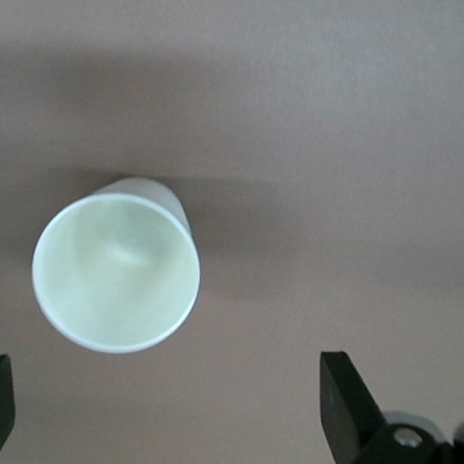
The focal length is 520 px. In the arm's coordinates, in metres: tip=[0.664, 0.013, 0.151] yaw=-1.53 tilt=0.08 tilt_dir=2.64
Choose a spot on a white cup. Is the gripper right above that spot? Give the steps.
White cup: at (113, 262)
Where the gripper would land: (190, 224)
Gap right in the image ≈ -0.046 m
Gap up in the image ≈ -0.021 m
Image right, in the arm's axes = (cos(yaw), sin(yaw)) = (cos(-1.53), sin(-1.53)) = (0.041, -0.999)
Image up, in the arm's axes = (-sin(yaw), cos(yaw)) = (0.999, 0.041)
Move = gap right * image right + gap up * image up = -0.046 * (0.041, -0.999) + (-0.021) * (0.999, 0.041) = (-0.023, 0.045) m
New position = tip + move = (0.664, 0.013) + (-0.023, 0.045) = (0.641, 0.058) m
Length of the move = sqrt((-0.023)^2 + 0.045^2) = 0.051 m
Lined up (within 0.02 m)? 0.051 >= 0.02, so no
